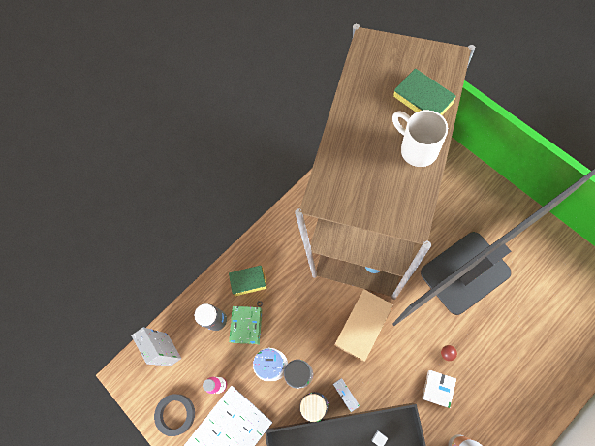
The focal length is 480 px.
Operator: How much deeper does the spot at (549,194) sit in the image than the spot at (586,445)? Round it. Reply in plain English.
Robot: Roughly 0.2 metres.
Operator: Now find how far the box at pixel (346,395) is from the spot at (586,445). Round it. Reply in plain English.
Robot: Looks like 0.6 metres.
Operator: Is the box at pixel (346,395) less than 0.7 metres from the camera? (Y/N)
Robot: N
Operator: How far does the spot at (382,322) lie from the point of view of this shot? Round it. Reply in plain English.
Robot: Roughly 1.3 metres from the viewpoint.
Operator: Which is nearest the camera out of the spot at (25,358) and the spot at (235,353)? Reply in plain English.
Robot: The spot at (235,353).
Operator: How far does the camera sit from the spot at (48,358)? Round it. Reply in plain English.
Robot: It's about 2.3 metres away.
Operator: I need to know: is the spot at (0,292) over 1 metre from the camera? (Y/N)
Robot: Y
